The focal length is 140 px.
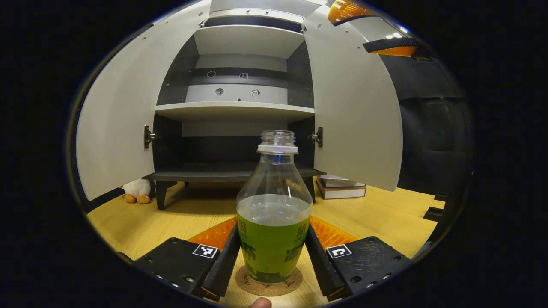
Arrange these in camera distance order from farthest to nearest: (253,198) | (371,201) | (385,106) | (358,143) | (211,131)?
(211,131) → (371,201) → (358,143) → (385,106) → (253,198)

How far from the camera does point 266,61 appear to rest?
0.545 meters

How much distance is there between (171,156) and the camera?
37.7cm

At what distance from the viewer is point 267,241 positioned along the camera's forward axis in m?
0.087

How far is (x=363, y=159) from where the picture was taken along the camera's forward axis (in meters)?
0.230

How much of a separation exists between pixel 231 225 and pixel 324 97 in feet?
1.252

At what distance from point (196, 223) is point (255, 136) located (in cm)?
44.1

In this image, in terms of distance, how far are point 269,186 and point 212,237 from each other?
7.2 cm

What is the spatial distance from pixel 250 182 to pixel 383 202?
540 mm

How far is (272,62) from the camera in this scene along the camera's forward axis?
0.554 meters

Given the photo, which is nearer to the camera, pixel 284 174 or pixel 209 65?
pixel 284 174

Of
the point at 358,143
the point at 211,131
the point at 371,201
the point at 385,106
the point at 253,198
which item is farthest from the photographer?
the point at 211,131

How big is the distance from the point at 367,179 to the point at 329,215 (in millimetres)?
199

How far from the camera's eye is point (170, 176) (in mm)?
269

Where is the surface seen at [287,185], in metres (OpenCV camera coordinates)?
(0.007, 0.024, 0.102)

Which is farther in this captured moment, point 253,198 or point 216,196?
point 216,196

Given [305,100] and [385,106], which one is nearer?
[385,106]

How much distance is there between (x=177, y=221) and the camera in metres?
0.247

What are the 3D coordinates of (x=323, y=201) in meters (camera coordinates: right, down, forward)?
(0.162, 0.178, 0.447)

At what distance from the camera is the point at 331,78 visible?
291 millimetres

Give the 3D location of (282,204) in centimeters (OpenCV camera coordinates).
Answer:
(0.4, 3.9, 9.4)

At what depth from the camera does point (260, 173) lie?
0.349 ft

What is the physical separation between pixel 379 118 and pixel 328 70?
0.222 m
